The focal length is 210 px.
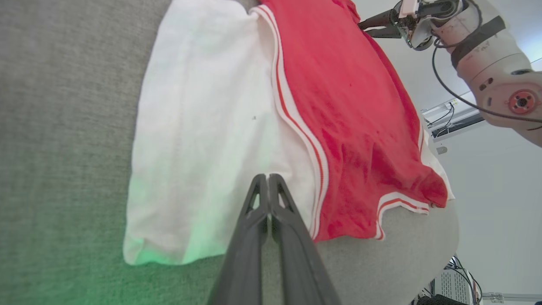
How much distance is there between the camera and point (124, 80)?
0.098 metres

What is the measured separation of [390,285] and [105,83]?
27.0 cm

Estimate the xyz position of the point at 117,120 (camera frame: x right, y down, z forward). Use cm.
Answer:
(-6.7, -1.4, 9.3)

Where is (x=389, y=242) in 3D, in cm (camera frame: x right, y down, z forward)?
(12.1, 9.2, 22.2)

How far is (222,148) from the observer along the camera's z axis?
116 millimetres

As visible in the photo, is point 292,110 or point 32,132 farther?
point 292,110

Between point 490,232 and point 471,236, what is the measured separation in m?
0.093

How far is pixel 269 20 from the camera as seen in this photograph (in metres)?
0.150

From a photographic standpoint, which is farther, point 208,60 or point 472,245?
point 472,245

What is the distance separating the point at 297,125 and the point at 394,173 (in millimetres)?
137

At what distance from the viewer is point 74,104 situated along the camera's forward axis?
0.278 feet

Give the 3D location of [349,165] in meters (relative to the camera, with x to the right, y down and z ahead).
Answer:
(0.063, 0.010, 0.175)

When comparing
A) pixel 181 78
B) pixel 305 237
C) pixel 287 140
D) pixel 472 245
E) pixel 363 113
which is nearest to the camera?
pixel 305 237

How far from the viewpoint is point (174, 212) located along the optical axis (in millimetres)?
97

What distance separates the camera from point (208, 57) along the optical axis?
0.120 metres

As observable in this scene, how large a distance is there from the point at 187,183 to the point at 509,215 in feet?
5.172

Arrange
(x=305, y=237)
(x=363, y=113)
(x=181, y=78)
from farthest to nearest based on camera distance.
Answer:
(x=363, y=113)
(x=181, y=78)
(x=305, y=237)

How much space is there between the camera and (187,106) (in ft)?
0.350

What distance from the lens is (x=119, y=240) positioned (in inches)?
3.43

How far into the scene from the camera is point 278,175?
10.0 centimetres

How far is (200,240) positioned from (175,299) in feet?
0.092

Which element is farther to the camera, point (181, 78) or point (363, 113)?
point (363, 113)

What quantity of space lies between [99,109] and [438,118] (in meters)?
1.705
